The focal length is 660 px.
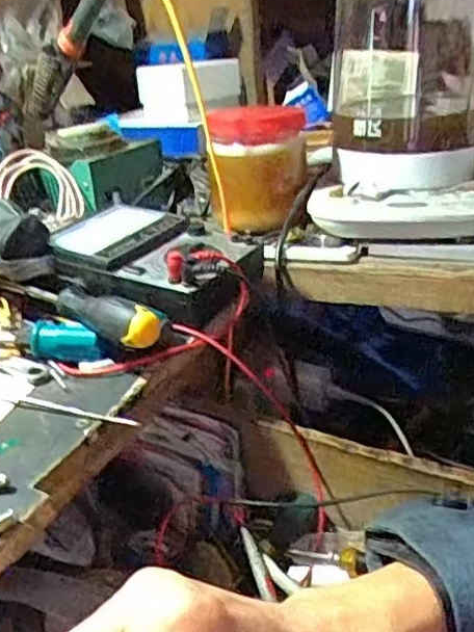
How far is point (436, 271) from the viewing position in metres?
0.53

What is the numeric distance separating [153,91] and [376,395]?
1.568 ft

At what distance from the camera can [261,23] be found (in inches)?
37.65

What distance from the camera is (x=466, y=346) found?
2.845 ft

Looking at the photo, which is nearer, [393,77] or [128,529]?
[128,529]

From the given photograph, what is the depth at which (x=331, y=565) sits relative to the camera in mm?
469

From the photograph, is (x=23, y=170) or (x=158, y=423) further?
(x=23, y=170)

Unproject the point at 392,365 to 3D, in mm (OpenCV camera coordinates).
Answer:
(200, 64, 860)

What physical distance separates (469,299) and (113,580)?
340mm

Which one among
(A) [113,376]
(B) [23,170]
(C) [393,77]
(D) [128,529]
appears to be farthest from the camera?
(C) [393,77]

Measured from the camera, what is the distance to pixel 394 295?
0.54 meters

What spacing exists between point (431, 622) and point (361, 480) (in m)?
0.21

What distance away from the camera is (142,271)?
50.1cm

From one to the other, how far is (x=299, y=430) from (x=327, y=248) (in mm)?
161

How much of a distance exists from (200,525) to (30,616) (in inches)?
6.10

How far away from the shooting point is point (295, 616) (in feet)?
0.88

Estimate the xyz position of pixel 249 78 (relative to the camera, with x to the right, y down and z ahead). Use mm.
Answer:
(20, -381, 1086)

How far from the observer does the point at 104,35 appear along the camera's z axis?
0.93 metres

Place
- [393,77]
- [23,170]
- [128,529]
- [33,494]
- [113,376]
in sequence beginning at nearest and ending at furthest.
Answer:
[33,494] → [113,376] → [128,529] → [23,170] → [393,77]

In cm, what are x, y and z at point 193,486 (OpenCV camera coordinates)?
(-3.5, 13.8, 53.1)

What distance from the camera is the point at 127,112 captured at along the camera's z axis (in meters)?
0.94

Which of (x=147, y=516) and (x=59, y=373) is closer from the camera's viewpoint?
(x=59, y=373)

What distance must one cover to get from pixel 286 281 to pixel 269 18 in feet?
1.62
